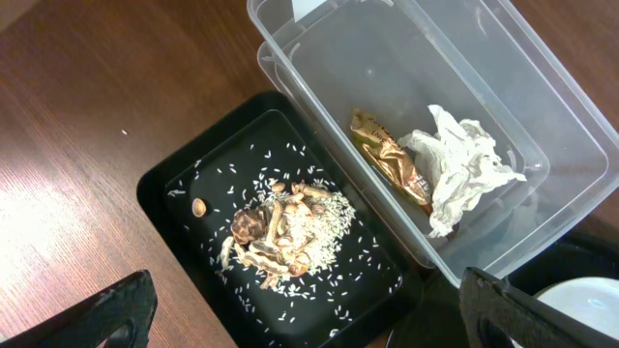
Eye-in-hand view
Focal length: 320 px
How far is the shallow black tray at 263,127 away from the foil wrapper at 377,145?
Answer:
They're about 5.1in apart.
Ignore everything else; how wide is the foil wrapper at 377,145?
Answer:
Approximately 1.3in.
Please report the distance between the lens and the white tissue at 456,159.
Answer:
Approximately 12.3in.
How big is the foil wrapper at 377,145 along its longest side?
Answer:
Looks like 4.9in.
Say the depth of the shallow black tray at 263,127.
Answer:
The shallow black tray at 263,127 sits about 14.3in away.
